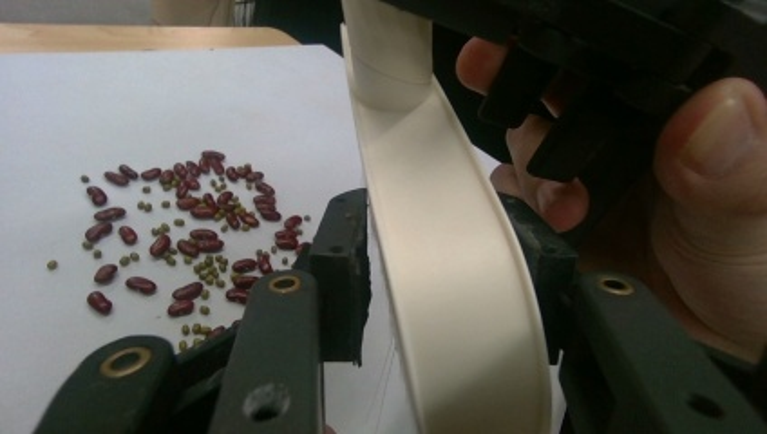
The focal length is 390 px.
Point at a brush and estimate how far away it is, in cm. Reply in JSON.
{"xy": [453, 272], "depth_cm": 7.2}
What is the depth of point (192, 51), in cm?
44.5
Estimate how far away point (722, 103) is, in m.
0.077
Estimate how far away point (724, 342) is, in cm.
12.5
